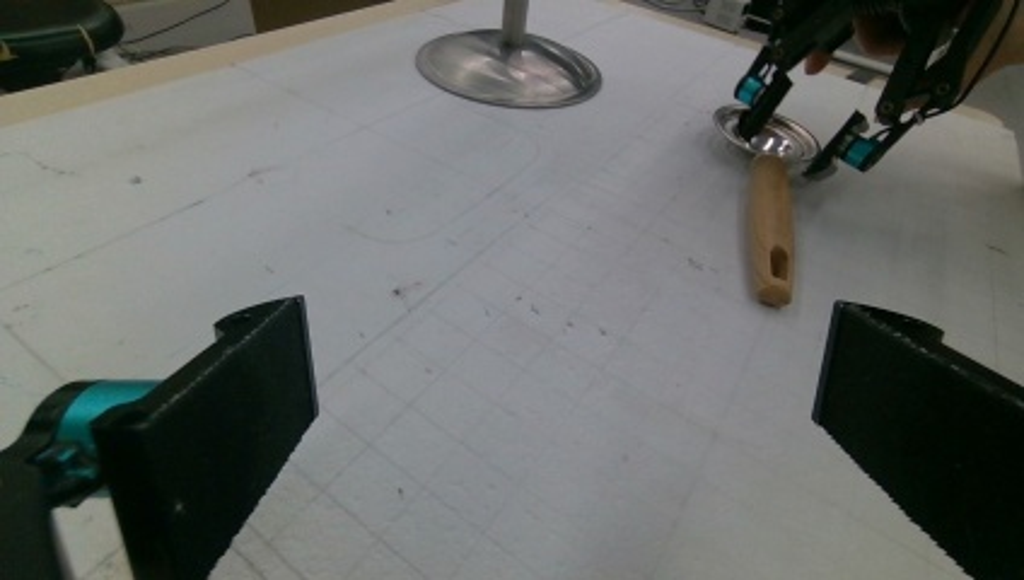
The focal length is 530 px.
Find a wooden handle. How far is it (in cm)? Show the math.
Pixel: (769, 209)
Opposite edges: (749, 230), (793, 230)
Size in pixels = 793 - 749 = 44 px
True size ~ 2.2 cm
Distance from the camera = focal length * true size / size in pixels = 530 * 2.2 / 44 = 26.5 cm
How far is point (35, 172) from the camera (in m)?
0.255
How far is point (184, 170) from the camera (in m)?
0.271
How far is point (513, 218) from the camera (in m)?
0.276
